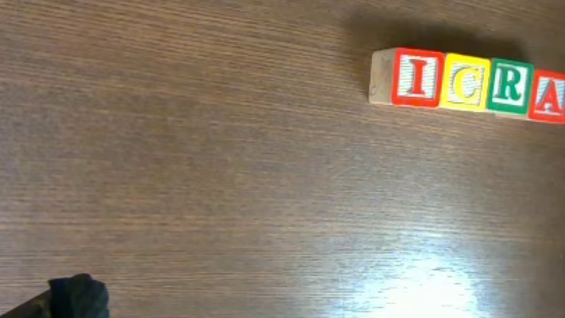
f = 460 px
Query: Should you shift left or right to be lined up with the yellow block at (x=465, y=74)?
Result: right
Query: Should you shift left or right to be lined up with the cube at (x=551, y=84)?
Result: right
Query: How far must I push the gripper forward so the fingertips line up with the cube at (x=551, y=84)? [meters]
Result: 0.187 meters
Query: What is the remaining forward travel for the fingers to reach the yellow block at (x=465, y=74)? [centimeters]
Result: 17.0 centimeters
